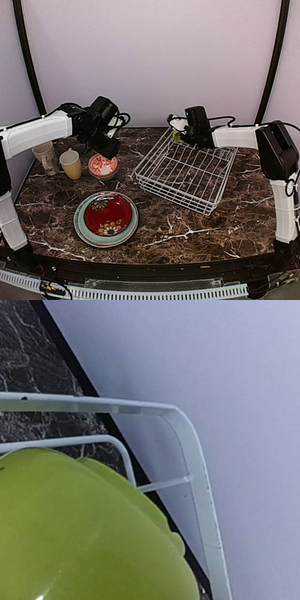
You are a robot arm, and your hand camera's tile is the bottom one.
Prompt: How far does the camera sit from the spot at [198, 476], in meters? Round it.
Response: 0.15

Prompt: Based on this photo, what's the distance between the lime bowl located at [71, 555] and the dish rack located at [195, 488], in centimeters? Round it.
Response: 10

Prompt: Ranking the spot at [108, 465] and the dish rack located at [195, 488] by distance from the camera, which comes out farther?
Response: spot at [108, 465]

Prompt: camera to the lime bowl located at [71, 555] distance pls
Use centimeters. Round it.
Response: 7

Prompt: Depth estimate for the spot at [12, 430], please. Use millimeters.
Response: 209

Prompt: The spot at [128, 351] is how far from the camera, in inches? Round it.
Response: 11

